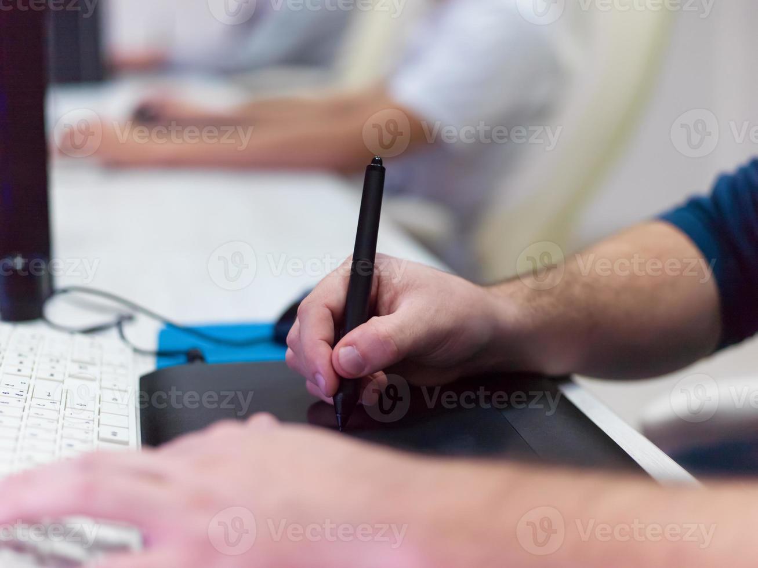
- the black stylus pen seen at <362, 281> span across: 1.2 cm
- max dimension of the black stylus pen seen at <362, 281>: 14.6 cm
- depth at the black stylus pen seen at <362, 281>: 55.6 cm
